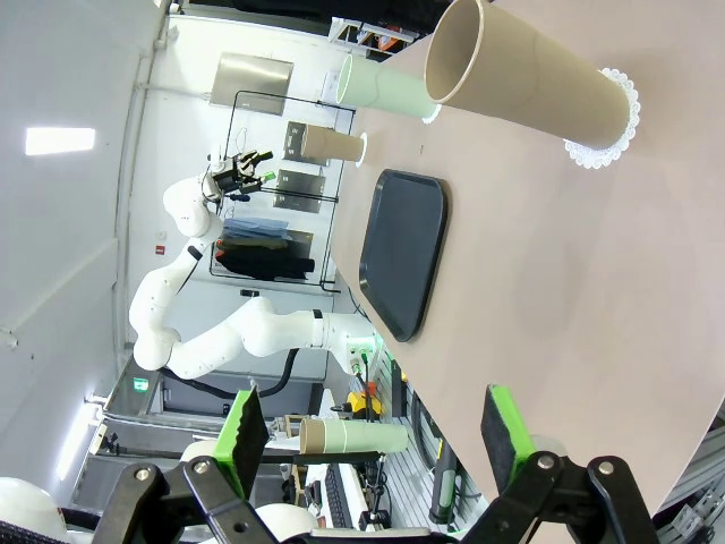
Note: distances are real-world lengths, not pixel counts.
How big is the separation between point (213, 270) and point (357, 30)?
9.599ft

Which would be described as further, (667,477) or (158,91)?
(158,91)

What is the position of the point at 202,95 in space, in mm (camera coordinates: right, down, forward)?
(-1679, -1959, 3738)

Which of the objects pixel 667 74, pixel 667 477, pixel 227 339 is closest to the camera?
pixel 667 477

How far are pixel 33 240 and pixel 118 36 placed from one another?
1.805 metres

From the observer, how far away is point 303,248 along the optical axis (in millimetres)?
4477

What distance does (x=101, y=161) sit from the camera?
2.987m

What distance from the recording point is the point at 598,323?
0.974 feet

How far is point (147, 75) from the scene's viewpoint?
334.0 cm

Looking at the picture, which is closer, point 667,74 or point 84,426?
point 667,74

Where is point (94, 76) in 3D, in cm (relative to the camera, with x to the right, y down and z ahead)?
(-207.2, -159.7, 238.2)

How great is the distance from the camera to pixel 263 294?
4537mm

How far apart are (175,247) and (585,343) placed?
452.9 cm

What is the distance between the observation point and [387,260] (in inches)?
30.59

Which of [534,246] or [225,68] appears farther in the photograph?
[225,68]

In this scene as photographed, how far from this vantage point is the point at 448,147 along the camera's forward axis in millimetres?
586

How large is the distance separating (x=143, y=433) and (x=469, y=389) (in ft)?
12.694

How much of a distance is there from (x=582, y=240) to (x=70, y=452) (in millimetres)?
4083

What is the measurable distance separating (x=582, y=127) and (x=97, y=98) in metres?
3.536

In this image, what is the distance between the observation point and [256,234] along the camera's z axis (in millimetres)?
4243

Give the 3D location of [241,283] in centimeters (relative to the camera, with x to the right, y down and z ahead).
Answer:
(-136.9, 0.4, 448.8)

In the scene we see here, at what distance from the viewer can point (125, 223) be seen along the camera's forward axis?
3.834 m

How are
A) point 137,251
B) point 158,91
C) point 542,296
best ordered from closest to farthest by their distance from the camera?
1. point 542,296
2. point 158,91
3. point 137,251
